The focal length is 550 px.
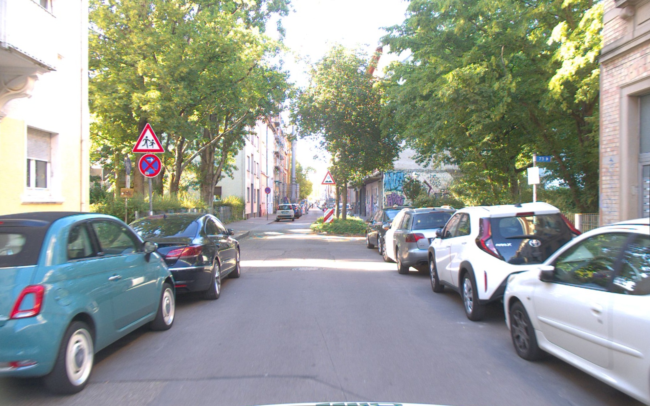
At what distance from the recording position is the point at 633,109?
10.2 meters

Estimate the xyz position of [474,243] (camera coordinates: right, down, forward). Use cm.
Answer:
(202, 58, 764)

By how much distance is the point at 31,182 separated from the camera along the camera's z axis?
1223 centimetres

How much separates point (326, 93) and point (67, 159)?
16.8 m

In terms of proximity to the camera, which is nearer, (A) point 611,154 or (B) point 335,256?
(A) point 611,154

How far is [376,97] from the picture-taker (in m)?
29.0

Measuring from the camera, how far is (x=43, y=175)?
1309 centimetres

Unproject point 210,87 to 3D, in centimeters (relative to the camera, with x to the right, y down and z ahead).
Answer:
(-482, -431, 2200)

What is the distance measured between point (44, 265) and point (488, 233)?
17.5ft

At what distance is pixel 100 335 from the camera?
16.4ft

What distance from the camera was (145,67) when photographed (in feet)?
56.4

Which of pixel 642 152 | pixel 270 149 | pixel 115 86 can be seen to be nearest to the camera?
pixel 642 152

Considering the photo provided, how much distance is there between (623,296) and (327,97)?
25301 millimetres

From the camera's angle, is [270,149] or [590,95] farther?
[270,149]

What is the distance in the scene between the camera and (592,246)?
4.59m

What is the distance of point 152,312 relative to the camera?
6357 millimetres

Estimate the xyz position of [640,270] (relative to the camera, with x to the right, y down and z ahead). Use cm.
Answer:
(224, 49, 395)

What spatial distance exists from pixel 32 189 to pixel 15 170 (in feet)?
4.06

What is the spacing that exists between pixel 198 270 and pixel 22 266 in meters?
3.83

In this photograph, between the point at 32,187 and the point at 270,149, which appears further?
the point at 270,149

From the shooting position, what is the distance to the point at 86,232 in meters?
5.24

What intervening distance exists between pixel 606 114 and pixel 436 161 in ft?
95.6

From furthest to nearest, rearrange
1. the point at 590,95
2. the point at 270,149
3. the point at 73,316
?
the point at 270,149
the point at 590,95
the point at 73,316
